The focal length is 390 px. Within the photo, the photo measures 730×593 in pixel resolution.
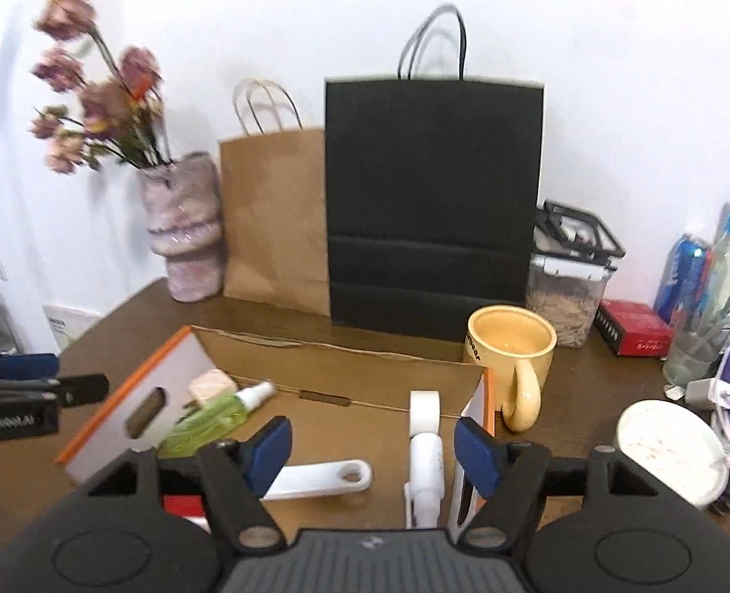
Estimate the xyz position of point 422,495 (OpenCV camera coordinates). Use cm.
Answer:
(4.4, 15.1, 26.4)

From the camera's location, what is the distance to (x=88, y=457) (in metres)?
0.254

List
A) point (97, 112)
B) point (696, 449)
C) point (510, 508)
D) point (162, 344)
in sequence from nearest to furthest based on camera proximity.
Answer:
point (510, 508)
point (696, 449)
point (97, 112)
point (162, 344)

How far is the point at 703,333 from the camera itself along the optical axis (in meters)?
0.375

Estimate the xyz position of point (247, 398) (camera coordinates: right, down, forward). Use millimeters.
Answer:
(-120, 103, 371)

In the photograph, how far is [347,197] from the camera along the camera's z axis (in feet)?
1.526

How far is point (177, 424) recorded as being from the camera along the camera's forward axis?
331 millimetres

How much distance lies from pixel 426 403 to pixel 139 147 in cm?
56.0

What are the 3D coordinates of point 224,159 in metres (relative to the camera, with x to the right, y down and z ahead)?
(-0.226, -0.224, 0.568)

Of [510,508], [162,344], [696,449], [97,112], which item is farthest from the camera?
[162,344]

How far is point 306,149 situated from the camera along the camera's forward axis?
1.631ft

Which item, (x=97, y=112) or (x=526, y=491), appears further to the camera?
(x=97, y=112)

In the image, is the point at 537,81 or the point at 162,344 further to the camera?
the point at 162,344

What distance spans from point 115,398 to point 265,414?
0.159m

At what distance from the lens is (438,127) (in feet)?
1.293

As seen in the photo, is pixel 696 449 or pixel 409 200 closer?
pixel 696 449

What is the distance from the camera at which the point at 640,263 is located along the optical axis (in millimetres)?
480

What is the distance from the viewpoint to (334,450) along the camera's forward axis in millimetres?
341

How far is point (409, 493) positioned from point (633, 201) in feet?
1.606

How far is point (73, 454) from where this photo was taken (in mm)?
241

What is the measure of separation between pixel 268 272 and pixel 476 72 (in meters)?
0.423

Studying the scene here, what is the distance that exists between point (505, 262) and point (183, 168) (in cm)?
47.8

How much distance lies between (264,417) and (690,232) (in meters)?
0.645
